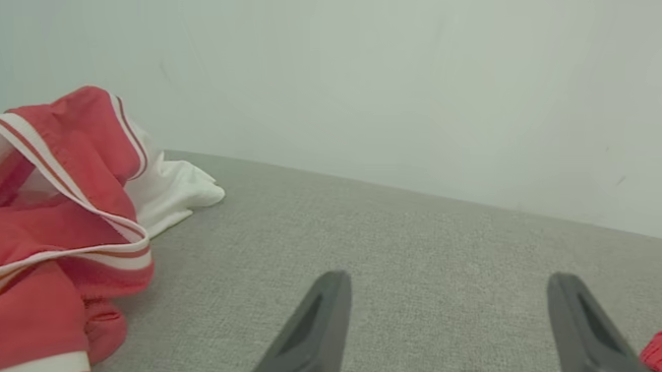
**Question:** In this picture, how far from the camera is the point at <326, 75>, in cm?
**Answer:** Approximately 64.5 cm.

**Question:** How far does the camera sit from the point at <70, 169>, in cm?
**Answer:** Approximately 29.4 cm.

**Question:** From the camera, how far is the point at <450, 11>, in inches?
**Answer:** Approximately 23.2 in.

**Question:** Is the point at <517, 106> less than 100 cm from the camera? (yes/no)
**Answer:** Yes.

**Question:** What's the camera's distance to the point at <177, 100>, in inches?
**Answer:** Approximately 27.4 in.

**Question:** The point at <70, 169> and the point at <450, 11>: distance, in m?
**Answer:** Approximately 0.448 m.

